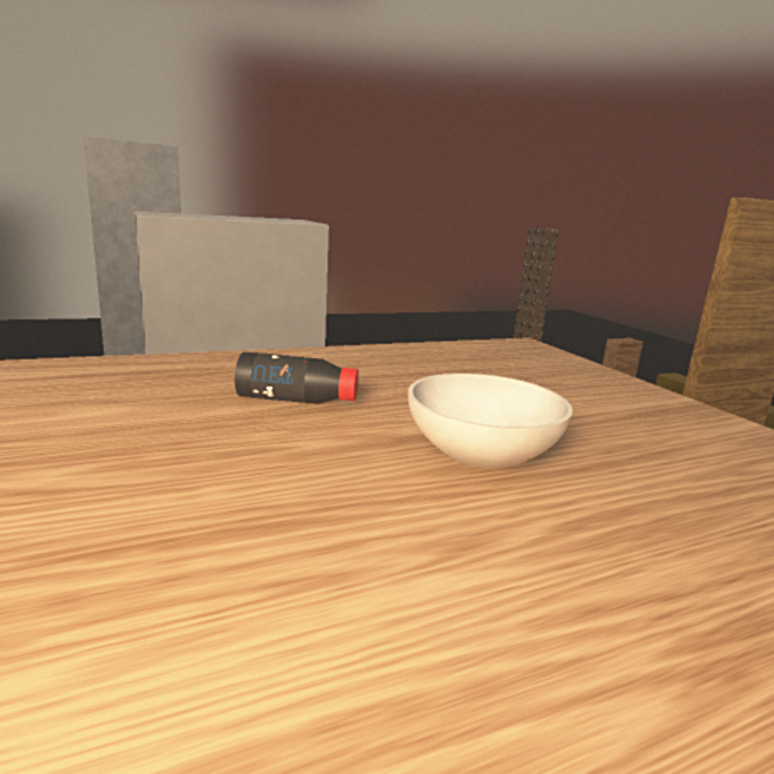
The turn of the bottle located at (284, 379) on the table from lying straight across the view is 6 degrees.
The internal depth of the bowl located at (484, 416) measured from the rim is 4 cm.
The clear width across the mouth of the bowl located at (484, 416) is 12 cm.
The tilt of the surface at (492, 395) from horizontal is 65 degrees.
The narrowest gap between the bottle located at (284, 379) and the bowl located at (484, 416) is 7 cm.
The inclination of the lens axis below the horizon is 18 degrees.
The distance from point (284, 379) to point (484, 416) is 18 cm.
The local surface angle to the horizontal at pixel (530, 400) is 71 degrees.
